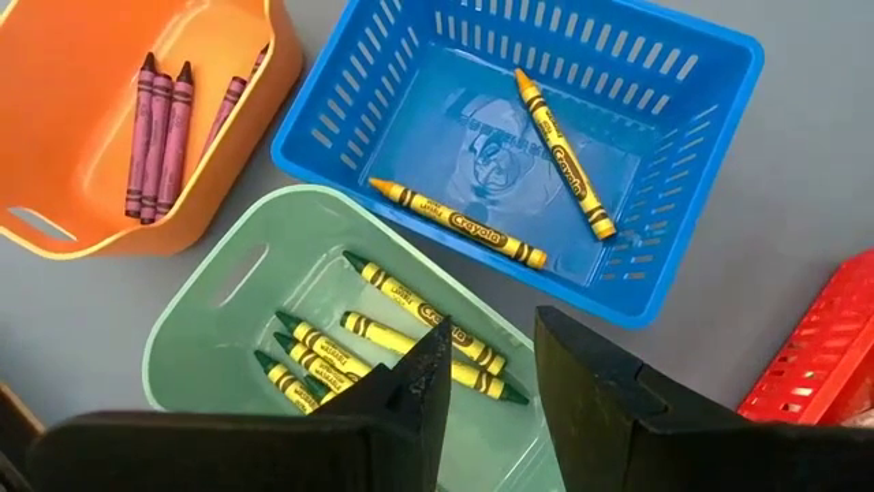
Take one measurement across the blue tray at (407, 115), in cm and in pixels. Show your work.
True size ~ 15.0 cm
Opposite edges: (338, 27), (708, 192)
Size in the image = sqrt((708 - 338)**2 + (192 - 27)**2) = 405 px
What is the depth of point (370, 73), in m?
0.20
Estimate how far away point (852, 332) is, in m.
0.14
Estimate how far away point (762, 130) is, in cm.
20.6
